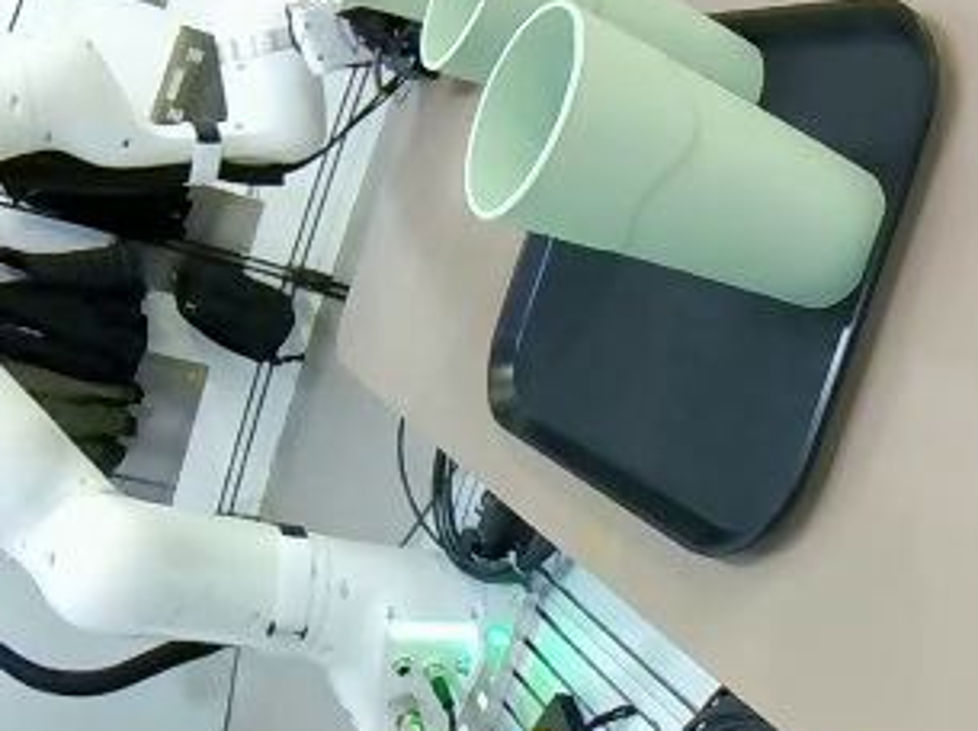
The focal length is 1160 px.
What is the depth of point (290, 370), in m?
4.219
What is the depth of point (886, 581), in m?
0.433
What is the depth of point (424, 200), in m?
0.972
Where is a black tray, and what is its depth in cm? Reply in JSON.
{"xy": [674, 389], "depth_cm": 58.2}
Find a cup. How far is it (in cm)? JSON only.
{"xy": [604, 149], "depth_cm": 39.0}
